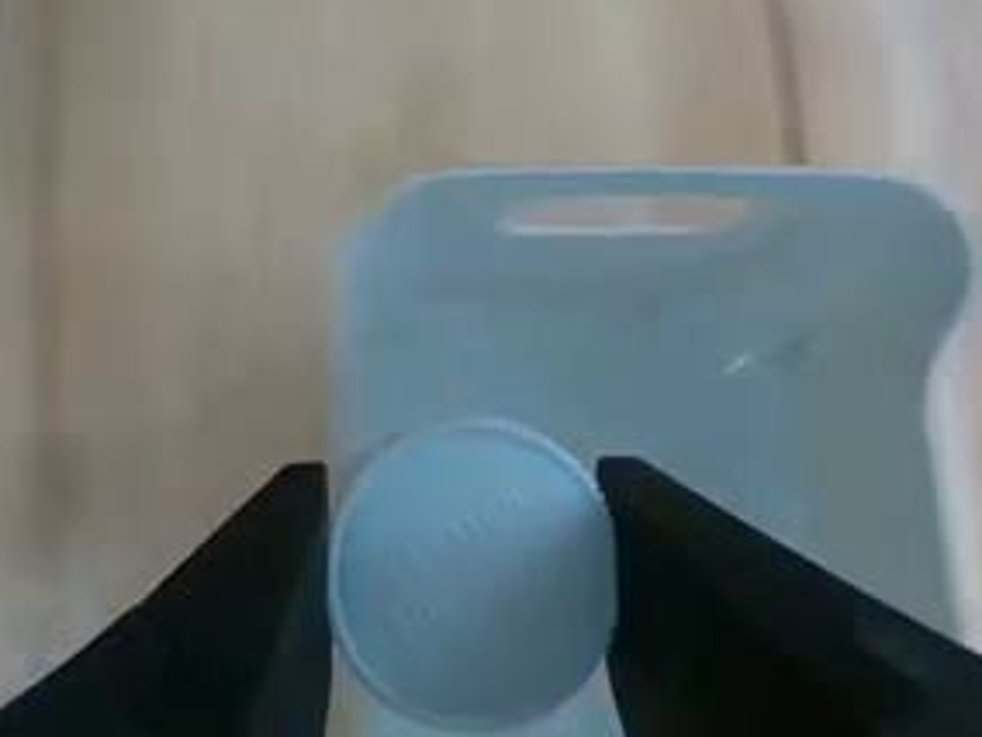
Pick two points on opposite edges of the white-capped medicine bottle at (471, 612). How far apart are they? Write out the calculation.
Actual size ≈ 2.5 cm
Opposite edges: (471, 423), (471, 731)
Size in the image = 731 - 423 = 308 px
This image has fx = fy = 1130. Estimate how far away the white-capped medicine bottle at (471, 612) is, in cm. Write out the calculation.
Distance from the camera = focal length · actual size / size in the image = 1130 · 2.5 / 308 = 9.2 cm
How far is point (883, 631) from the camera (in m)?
0.071
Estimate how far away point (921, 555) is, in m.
0.246
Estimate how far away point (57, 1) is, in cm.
30.1
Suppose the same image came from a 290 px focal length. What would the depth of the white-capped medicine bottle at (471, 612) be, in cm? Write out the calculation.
Distance from the camera = focal length · actual size / size in the image = 290 · 2.5 / 308 = 2.4 cm
